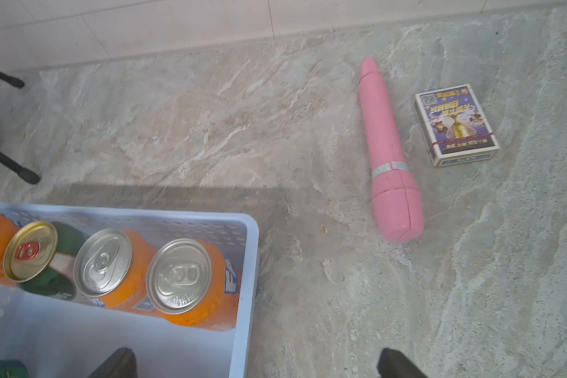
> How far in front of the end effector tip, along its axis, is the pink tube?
23.5 cm
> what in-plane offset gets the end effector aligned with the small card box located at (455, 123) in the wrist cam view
22.1 cm to the right and 0.5 cm up
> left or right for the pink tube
right
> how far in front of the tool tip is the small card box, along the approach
26.8 cm
